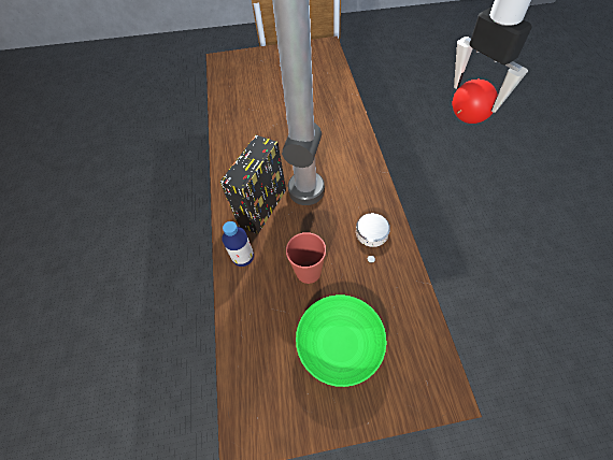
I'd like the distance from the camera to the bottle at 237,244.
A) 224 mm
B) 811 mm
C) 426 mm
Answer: B
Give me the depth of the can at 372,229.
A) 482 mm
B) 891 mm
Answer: B
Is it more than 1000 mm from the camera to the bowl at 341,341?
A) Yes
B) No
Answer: B
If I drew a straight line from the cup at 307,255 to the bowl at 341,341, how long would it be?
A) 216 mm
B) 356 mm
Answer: A
